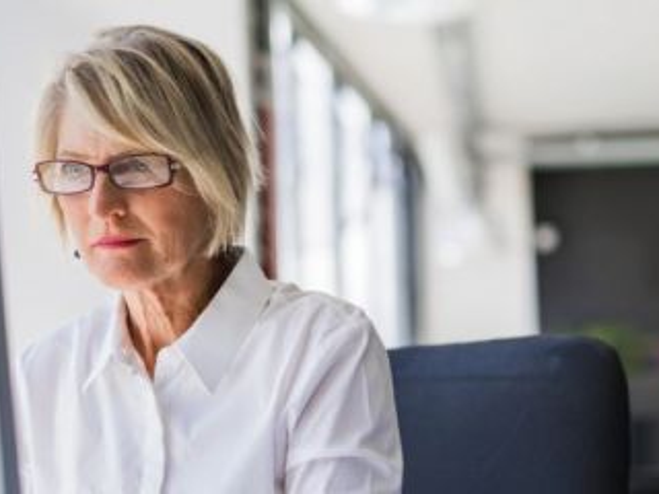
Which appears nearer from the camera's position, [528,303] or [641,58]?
[641,58]

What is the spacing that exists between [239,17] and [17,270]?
1302 mm

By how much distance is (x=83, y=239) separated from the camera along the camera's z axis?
1147mm

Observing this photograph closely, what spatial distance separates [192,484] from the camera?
1168 millimetres

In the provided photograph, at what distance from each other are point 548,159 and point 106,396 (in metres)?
11.4

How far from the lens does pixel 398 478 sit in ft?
3.81

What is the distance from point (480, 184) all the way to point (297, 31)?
5.30 meters

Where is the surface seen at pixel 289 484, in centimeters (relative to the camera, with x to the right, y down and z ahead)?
(-3, 17, 117)

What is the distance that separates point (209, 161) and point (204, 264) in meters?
0.15

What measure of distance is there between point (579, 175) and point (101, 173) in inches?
477

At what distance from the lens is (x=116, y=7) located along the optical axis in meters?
3.22

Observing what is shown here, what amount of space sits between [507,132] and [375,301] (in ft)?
7.10

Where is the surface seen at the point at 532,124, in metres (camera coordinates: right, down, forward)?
(1.48, -0.90, 12.00)

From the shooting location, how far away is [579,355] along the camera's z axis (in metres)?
1.46

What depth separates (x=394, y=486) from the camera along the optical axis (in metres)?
1.16

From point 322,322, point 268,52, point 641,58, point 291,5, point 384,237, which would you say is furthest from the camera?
point 384,237

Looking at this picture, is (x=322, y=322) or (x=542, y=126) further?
(x=542, y=126)

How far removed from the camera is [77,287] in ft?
9.47

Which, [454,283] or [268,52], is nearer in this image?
[268,52]

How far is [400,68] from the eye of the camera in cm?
947

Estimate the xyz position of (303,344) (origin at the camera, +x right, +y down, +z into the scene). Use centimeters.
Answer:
(-2, 7, 122)

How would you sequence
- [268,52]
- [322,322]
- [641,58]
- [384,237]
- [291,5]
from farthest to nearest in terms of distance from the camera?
[384,237] > [641,58] > [291,5] > [268,52] > [322,322]

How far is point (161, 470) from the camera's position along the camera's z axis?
117 centimetres
